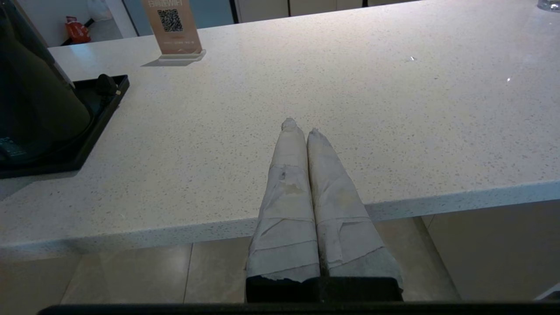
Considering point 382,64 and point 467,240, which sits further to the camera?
point 467,240

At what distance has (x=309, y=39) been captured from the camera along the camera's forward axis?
62.1 centimetres

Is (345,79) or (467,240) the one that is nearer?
(345,79)

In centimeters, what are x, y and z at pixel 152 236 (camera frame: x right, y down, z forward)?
(-14.6, 8.9, 32.0)

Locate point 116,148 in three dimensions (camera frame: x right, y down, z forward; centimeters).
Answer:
(-24.5, -1.3, 41.7)

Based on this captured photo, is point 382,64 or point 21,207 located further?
point 382,64

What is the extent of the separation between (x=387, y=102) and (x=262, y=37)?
35.4 cm

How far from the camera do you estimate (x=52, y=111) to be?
0.380 meters

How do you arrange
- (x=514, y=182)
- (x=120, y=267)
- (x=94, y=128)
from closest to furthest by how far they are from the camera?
(x=514, y=182), (x=94, y=128), (x=120, y=267)

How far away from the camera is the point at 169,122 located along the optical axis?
45.1cm

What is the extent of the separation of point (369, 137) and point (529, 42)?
1.347 ft

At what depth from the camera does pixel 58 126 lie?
0.390 meters

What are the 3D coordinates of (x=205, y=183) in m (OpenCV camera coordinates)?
(-0.094, 0.032, 0.353)

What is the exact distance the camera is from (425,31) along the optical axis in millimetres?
592

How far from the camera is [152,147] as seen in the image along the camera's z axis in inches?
16.25

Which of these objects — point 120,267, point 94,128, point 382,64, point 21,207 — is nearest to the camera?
point 21,207

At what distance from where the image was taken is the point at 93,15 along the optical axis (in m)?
3.587

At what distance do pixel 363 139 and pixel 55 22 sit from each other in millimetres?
3868

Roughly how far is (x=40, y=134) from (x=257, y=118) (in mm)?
294

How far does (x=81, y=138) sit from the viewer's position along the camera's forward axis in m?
0.420

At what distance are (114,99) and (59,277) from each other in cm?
103.4

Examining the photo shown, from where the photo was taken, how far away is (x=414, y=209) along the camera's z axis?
32.5 centimetres

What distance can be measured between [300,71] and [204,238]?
1.129 ft
